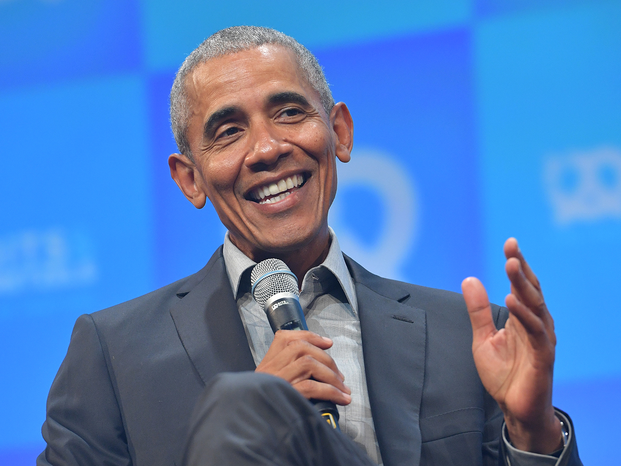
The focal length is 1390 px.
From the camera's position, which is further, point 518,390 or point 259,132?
point 259,132

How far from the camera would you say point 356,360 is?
3.63 meters

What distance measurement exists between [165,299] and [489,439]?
0.95 metres

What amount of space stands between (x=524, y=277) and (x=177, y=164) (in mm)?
1721

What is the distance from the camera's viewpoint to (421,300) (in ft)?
13.2

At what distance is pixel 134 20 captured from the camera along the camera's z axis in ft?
17.9

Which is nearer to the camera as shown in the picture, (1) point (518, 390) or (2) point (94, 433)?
(1) point (518, 390)

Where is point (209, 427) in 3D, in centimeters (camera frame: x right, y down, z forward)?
(-16, 31, 220)

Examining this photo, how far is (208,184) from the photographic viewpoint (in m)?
3.71

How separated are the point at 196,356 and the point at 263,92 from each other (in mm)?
700

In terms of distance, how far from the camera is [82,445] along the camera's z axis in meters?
3.21

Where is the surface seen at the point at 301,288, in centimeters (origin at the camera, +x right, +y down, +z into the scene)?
(-2, 15, 381)

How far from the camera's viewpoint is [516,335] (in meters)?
2.71

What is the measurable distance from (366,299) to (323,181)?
39 centimetres

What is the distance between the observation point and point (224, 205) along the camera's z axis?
3.68m

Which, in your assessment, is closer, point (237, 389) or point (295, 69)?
point (237, 389)

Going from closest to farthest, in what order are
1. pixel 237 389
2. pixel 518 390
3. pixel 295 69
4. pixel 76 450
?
pixel 237 389 → pixel 518 390 → pixel 76 450 → pixel 295 69

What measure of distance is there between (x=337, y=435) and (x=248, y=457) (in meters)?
0.27

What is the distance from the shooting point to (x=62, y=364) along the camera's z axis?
3.49 meters

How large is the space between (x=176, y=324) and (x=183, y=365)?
0.21 metres

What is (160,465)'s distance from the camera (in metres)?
3.18

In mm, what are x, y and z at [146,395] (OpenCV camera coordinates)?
(-392, 389, 3333)

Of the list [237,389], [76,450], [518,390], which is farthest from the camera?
[76,450]
